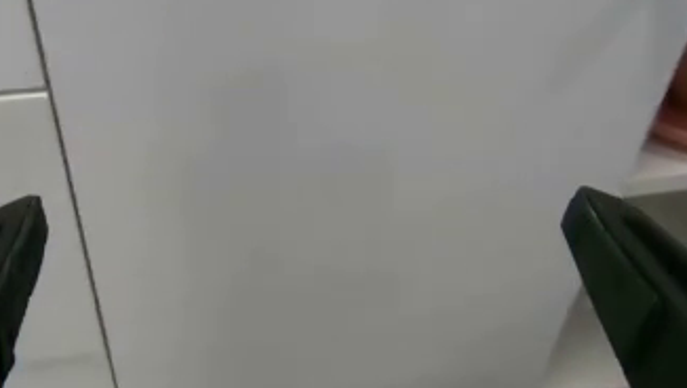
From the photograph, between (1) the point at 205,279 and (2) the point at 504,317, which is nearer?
(1) the point at 205,279

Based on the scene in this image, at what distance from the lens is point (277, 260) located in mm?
476

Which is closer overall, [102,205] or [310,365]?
[102,205]

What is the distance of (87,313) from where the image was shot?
1.511ft

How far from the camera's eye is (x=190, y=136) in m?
0.401

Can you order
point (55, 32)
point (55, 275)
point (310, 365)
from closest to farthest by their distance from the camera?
point (55, 32), point (55, 275), point (310, 365)

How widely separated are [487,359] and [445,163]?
228mm

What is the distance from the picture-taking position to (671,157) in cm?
59.4

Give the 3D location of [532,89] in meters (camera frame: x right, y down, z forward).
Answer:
(0.114, -0.063, 0.447)

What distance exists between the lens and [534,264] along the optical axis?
0.548 meters

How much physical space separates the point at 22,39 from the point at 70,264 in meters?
0.155

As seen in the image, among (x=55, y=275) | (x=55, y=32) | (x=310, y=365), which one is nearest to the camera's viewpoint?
(x=55, y=32)

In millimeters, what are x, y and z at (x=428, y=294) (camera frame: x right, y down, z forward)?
(64, 78, 537)

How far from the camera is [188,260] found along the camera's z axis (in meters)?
0.455

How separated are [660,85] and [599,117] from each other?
4.1 centimetres

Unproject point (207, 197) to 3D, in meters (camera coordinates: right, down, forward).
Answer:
(-0.086, 0.002, 0.429)

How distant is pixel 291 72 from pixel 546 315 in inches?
12.96

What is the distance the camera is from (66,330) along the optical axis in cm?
46.5

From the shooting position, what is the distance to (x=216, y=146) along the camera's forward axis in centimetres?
40.9

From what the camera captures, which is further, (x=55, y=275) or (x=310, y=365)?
(x=310, y=365)

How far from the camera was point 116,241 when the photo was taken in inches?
16.97

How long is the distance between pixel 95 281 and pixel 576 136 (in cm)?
33.4

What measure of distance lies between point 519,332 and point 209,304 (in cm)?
27.3
